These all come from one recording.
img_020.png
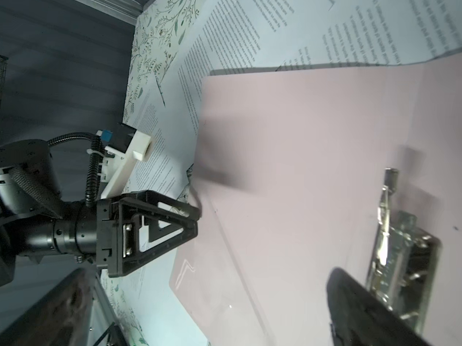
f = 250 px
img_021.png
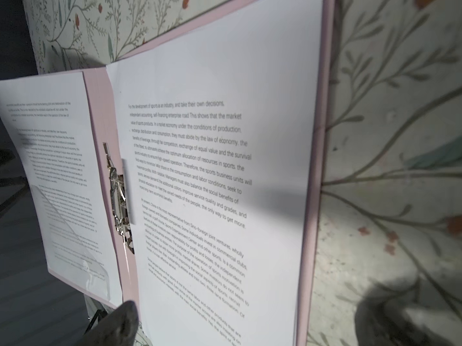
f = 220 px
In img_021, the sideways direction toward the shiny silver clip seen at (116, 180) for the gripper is left.
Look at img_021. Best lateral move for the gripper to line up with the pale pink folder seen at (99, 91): left.
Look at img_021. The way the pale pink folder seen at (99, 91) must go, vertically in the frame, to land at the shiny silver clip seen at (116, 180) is down.
